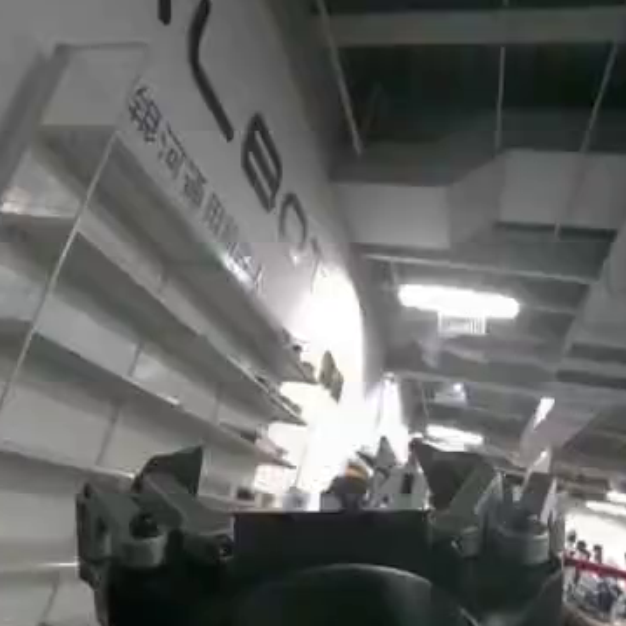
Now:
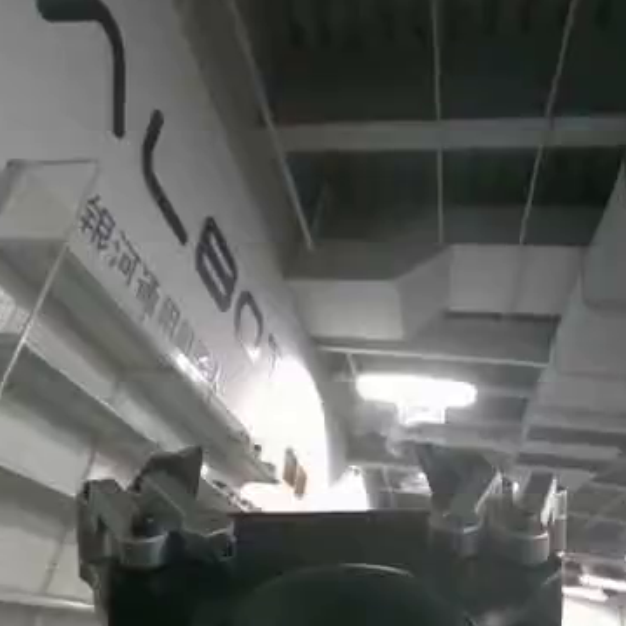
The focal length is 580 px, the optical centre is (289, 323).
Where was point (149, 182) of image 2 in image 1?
[195, 72]
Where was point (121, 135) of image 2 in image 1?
[167, 21]
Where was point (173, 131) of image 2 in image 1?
[221, 18]
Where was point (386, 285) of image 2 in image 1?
[434, 192]
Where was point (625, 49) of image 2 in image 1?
out of view
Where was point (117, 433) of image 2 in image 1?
[164, 324]
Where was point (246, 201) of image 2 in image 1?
[295, 97]
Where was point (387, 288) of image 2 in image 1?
[436, 195]
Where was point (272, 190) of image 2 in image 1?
[322, 87]
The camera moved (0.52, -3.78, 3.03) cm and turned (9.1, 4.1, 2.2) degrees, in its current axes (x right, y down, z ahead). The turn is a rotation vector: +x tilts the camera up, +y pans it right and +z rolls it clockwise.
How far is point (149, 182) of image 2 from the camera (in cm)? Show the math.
In image 1: (195, 72)
Lens distortion: small
Corrected for the turn = (195, 72) rotated by (-9.1, -4.1, -2.2) degrees = (150, 177)
Parallax in y = 177 - 182 = -5 px, too small to triangulate
Estimated depth ~ 300.6 cm
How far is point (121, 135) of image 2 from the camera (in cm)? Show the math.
In image 1: (167, 21)
Lens distortion: small
Corrected for the turn = (167, 21) rotated by (-9.1, -4.1, -2.2) degrees = (123, 131)
Parallax in y = 131 - 135 = -4 px, too small to triangulate
Estimated depth ~ 273.1 cm
